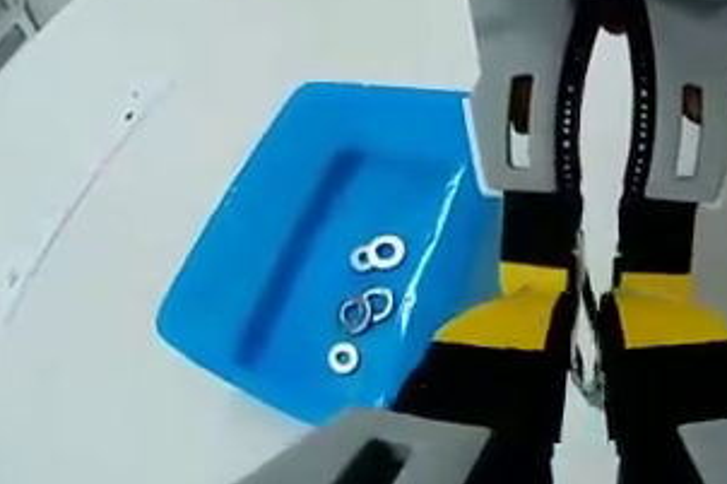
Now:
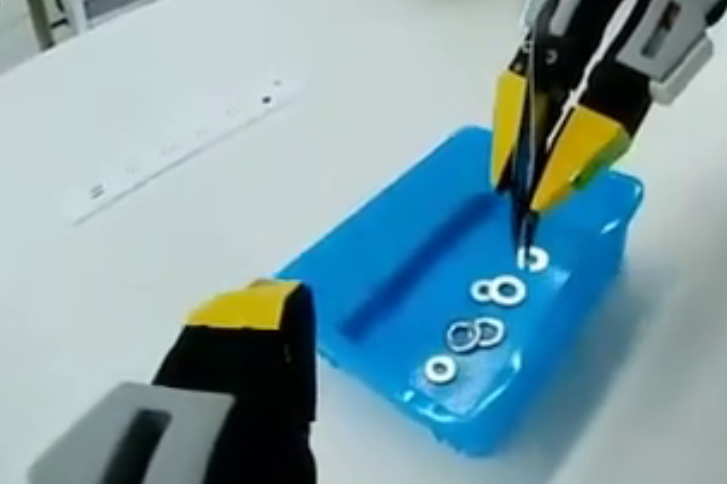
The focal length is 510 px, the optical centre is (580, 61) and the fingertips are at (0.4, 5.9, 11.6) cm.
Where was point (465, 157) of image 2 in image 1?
[315, 117]
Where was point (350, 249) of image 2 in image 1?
[218, 254]
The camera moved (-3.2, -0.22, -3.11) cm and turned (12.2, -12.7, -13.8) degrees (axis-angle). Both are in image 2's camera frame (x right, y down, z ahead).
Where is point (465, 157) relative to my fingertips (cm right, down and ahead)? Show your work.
In image 1: (315, 117)
Lens distortion: too large to triangulate
Depth by eye ≈ 30.9 cm
Right of the camera ≈ -7.2 cm
Down from the camera ≈ 6.0 cm
Offset = (right, down, depth) − fingertips = (-7.2, 6.0, 30.9) − (0.4, 5.9, 11.6) = (-7.6, 0.1, 19.3) cm
Between the fingers? no
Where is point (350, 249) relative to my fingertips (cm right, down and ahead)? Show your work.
In image 1: (218, 254)
Lens distortion: too large to triangulate
Depth by eye ≈ 23.0 cm
Right of the camera ≈ -11.9 cm
Down from the camera ≈ 9.6 cm
Offset = (right, down, depth) − fingertips = (-11.9, 9.6, 23.0) − (0.4, 5.9, 11.6) = (-12.3, 3.7, 11.4) cm
Between the fingers? no
